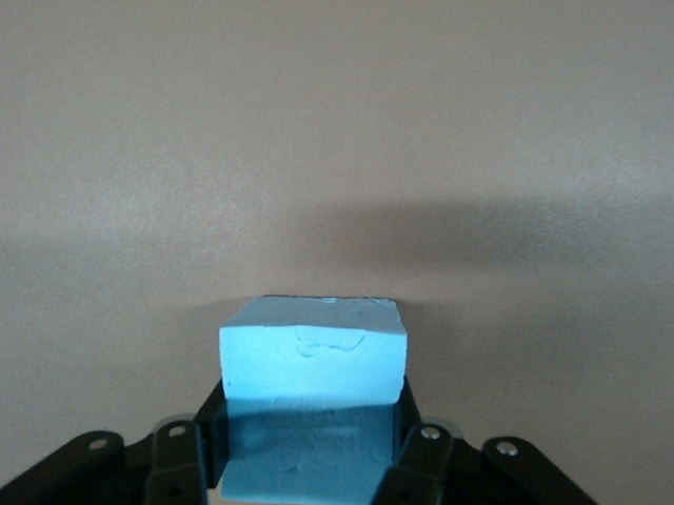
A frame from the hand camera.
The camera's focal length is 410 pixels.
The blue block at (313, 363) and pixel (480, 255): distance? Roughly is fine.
4 in.
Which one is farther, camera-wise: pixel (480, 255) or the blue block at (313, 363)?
Pixel (480, 255).
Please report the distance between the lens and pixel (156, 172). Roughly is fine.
7 in.
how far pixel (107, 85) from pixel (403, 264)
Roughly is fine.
6 in.
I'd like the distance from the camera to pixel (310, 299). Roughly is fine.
7 in.
